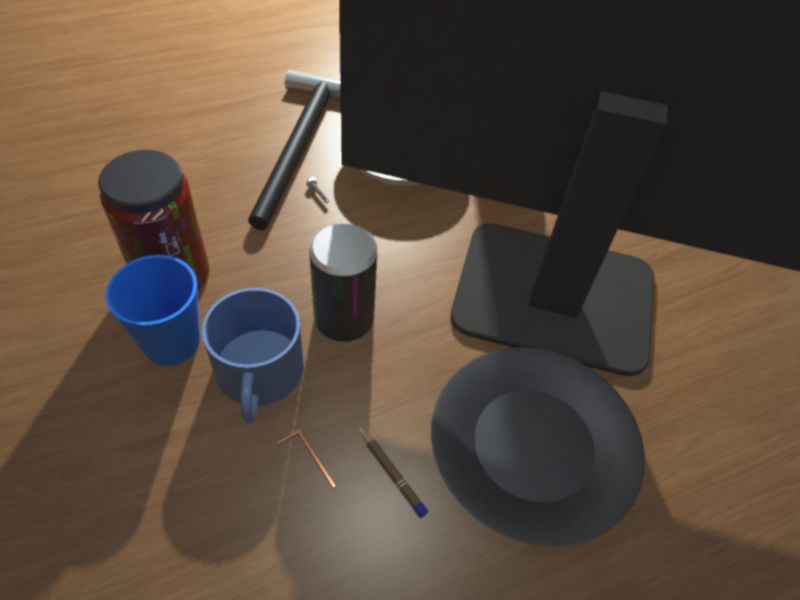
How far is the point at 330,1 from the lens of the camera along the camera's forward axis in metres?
1.139

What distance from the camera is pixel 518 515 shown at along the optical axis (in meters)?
0.627

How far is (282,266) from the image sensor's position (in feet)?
2.620

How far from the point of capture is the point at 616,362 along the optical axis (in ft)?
2.410

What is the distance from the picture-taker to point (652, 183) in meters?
0.631

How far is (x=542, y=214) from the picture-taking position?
2.867 ft

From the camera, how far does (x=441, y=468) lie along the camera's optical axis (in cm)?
64.4

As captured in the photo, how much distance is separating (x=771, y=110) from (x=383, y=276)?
0.421 meters

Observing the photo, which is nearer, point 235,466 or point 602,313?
point 235,466

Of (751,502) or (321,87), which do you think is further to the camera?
(321,87)

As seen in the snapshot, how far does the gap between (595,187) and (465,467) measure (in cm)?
28.6

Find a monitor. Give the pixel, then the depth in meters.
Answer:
[582, 146], 0.610 meters

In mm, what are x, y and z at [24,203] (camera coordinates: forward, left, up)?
(833, 454, 117)

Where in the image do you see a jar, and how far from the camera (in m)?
(152, 210), 0.647 m

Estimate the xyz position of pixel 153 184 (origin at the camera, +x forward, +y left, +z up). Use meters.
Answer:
(0.652, 0.233, 0.109)

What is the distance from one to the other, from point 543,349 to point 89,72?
0.755 meters

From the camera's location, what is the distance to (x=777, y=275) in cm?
83.6

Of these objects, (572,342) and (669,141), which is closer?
(669,141)

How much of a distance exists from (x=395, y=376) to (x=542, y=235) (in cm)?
26.6
